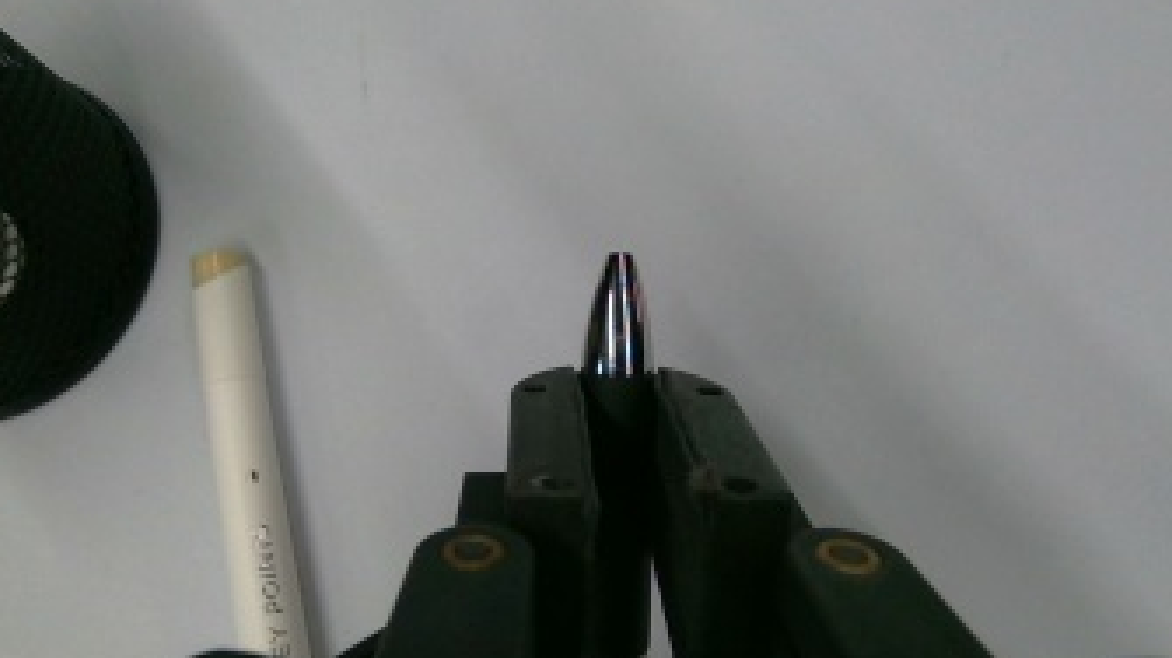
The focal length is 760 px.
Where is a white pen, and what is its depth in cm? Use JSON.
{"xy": [232, 362], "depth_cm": 15.4}
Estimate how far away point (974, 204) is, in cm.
15.9
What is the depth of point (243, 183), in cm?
17.2
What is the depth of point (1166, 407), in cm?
14.9
